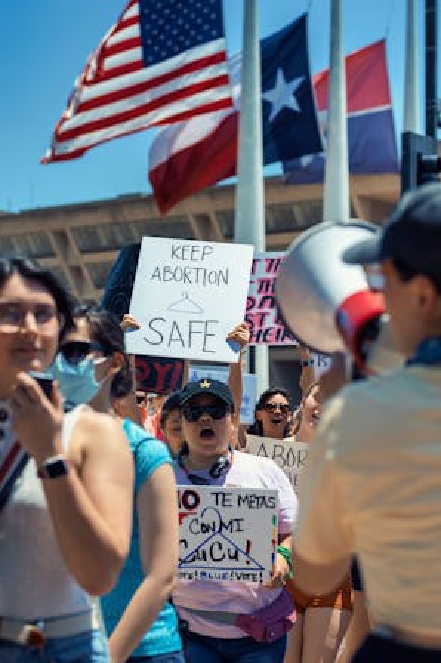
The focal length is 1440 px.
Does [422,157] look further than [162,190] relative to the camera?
No

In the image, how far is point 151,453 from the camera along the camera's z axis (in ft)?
12.6

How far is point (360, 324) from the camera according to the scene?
8.16 ft

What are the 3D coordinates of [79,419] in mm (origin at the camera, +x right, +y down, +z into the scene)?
(-308, 192, 3148)

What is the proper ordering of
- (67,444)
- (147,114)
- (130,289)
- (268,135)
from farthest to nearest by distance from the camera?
(268,135), (147,114), (130,289), (67,444)

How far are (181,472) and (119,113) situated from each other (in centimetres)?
1168

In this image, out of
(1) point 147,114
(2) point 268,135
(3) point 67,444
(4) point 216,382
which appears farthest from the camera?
(2) point 268,135

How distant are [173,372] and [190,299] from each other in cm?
152

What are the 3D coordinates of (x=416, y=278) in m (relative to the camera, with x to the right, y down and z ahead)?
(0.31, -0.08, 2.28)

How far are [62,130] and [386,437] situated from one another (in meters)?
15.8

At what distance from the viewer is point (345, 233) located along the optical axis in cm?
270

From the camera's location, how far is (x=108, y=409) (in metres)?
4.29

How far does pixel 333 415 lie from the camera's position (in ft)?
7.52

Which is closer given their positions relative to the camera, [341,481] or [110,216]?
[341,481]

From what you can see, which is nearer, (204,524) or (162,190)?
(204,524)

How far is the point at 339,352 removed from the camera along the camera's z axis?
2566 mm

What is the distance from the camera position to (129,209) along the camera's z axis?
5718 centimetres

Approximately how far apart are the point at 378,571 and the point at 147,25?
16.2m

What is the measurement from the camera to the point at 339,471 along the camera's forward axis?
7.44ft

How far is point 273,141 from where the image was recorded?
71.4 ft

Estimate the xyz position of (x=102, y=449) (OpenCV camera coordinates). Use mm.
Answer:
(-253, 253, 3095)

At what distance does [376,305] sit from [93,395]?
57.2 inches

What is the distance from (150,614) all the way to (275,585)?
2.55m
